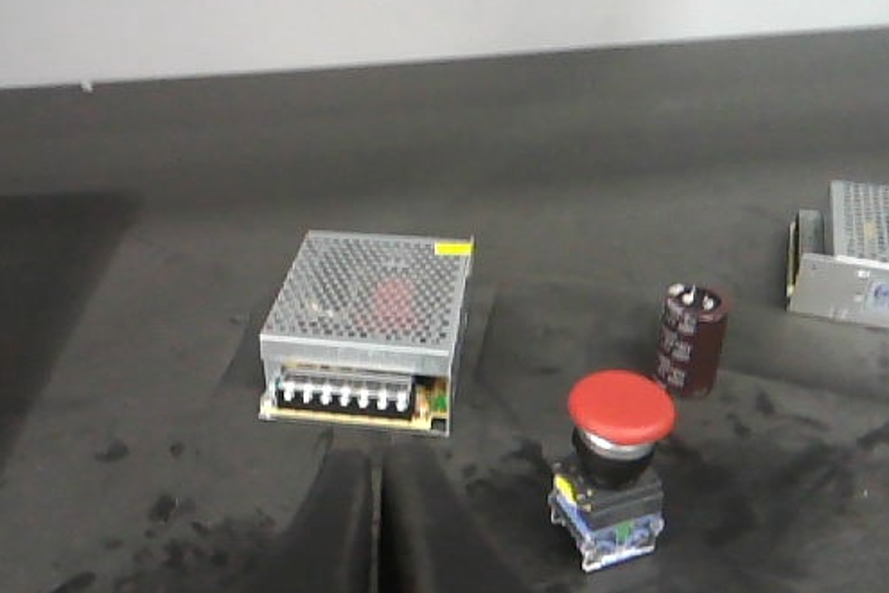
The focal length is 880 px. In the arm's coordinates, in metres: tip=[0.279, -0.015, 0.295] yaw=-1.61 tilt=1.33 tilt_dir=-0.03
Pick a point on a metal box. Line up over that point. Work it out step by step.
Metal box: at (363, 329)
Going straight down, the gripper lands: below the image
Error right in the image ~ -0.008 m
Error up in the image ~ 0.266 m
Image right, in the arm's axes = (cos(yaw), sin(yaw)) = (cos(-1.61), sin(-1.61)) = (-0.039, -0.999)
Image up, in the arm's axes = (-sin(yaw), cos(yaw)) = (0.999, -0.039)
Move = error right * image right + error up * image up = -0.008 * (-0.039, -0.999) + 0.266 * (0.999, -0.039) = (0.266, -0.002) m
Target = tip + move = (0.279, -0.015) + (0.266, -0.002) = (0.545, -0.017) m
Distance to move = sqrt(0.266**2 + (-0.002)**2) = 0.266 m
Already lined up (within 0.02 m)? 0.266 >= 0.02, so no
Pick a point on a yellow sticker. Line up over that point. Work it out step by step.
Yellow sticker: at (446, 248)
Going straight down, the gripper lands: below the image
Error right in the image ~ 0.039 m
Error up in the image ~ 0.342 m
Image right, in the arm's axes = (cos(yaw), sin(yaw)) = (cos(-1.61), sin(-1.61)) = (-0.039, -0.999)
Image up, in the arm's axes = (-sin(yaw), cos(yaw)) = (0.999, -0.039)
Move = error right * image right + error up * image up = 0.039 * (-0.039, -0.999) + 0.342 * (0.999, -0.039) = (0.340, -0.052) m
Target = tip + move = (0.279, -0.015) + (0.340, -0.052) = (0.619, -0.067) m
Distance to move = sqrt(0.340**2 + (-0.052)**2) = 0.344 m
Already lined up (within 0.02 m)? 0.344 >= 0.02, so no
